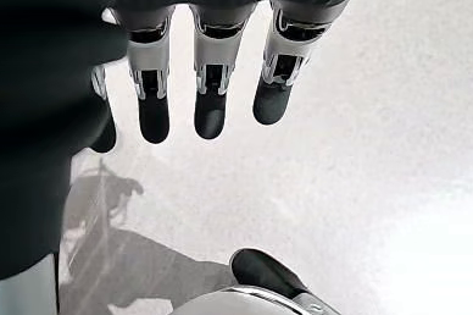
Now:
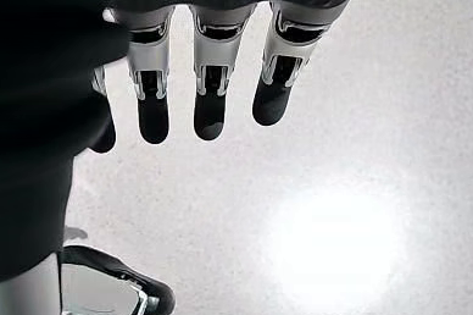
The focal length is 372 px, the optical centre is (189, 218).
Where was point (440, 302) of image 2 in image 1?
out of view
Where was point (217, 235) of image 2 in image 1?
[399, 274]
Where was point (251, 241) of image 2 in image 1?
[437, 291]
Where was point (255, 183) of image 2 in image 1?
[458, 231]
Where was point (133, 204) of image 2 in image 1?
[315, 221]
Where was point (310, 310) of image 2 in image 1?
out of view
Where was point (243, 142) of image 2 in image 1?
[456, 183]
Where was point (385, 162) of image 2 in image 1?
out of view
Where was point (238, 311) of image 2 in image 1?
out of view
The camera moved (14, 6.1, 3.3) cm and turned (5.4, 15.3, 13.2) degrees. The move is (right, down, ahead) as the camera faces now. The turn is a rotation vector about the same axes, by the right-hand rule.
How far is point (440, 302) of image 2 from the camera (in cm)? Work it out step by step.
Same point in image 1: out of view, so can't triangulate
Depth ≈ 60.0 cm
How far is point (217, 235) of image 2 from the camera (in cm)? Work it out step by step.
Same point in image 1: (399, 274)
Lens distortion: small
Corrected for the turn = (399, 274) rotated by (-5.4, -15.3, -13.2) degrees = (295, 268)
Disparity in x = 295 − 217 = 78 px
Pixels from centre = 295 − 189 = 106 px
Depth = (focal length × move right − pixels from centre × move ahead) ÷ disparity = (372 × 14 − 106 × 3.3) ÷ 78 = (5208 − 349.8) ÷ 78 = 4858.2 ÷ 78 = 62.3 cm
